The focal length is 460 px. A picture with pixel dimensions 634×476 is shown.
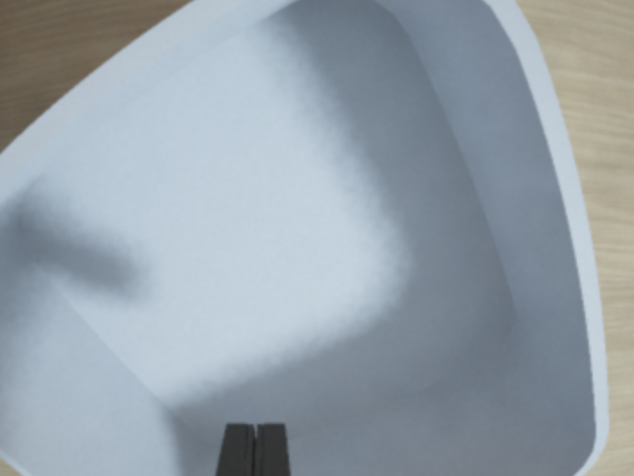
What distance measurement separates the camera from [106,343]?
0.20m

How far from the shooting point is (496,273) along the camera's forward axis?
0.619ft

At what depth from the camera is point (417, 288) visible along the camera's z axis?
0.623 feet

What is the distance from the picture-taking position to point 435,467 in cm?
17.5

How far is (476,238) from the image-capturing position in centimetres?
18.1

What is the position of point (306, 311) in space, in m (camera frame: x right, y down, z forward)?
(-0.004, 0.031, 0.192)

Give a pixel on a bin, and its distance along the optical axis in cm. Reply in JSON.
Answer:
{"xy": [284, 264], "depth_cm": 18.2}

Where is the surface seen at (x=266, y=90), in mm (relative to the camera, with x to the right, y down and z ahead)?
(-17, -51, 152)

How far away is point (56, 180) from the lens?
160mm

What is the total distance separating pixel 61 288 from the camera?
18.1 centimetres

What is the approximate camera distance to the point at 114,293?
0.18 meters
